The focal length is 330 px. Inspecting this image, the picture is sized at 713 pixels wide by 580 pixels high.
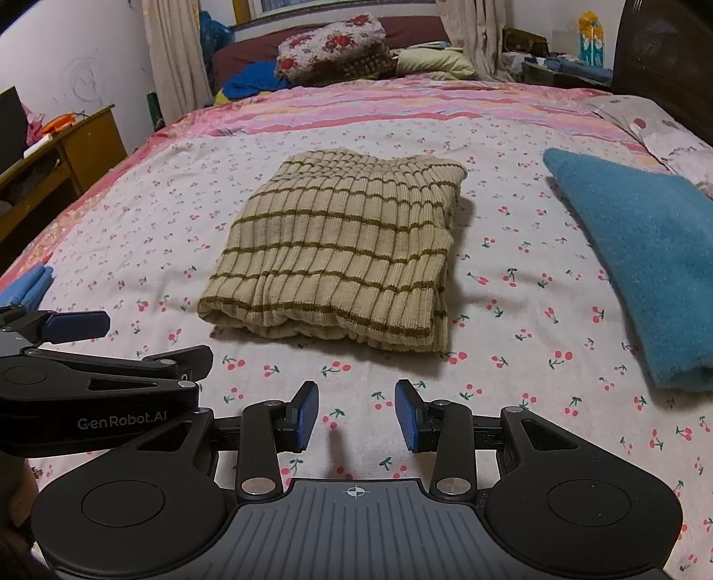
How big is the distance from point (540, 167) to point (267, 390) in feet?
1.500

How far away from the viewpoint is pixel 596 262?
25.1 cm

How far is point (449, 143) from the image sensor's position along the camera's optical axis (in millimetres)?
461

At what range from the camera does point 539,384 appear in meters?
0.190

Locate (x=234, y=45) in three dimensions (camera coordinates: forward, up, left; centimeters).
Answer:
(168.0, 184.6, 87.7)

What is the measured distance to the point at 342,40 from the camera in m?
1.273

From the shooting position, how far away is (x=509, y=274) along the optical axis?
252 millimetres

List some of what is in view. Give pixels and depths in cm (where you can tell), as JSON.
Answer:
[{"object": "wooden desk", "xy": [58, 151]}, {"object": "folded teal garment", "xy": [641, 263], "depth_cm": 18.1}]

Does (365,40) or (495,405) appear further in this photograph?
(365,40)

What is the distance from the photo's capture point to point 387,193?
0.819ft

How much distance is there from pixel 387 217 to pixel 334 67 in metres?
1.661

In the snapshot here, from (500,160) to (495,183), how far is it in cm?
8.3

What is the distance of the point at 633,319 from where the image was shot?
19.3 cm

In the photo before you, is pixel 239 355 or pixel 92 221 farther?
pixel 92 221

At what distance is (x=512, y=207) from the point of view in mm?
329

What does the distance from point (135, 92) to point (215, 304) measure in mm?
2618

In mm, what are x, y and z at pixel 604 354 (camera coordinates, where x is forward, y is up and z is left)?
(194, -35, -181)

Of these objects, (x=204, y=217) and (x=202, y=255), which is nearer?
(x=202, y=255)
